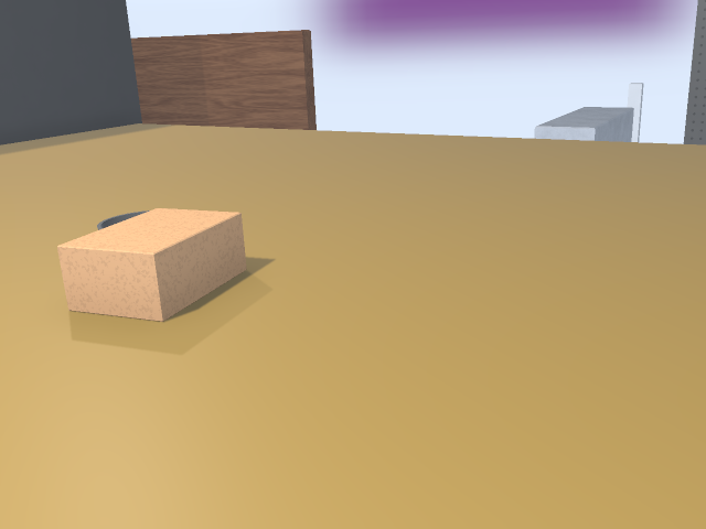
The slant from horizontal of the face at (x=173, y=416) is 0 degrees.
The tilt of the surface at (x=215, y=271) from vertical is 0 degrees.
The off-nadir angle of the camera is 72 degrees.
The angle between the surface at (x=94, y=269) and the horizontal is 90 degrees.
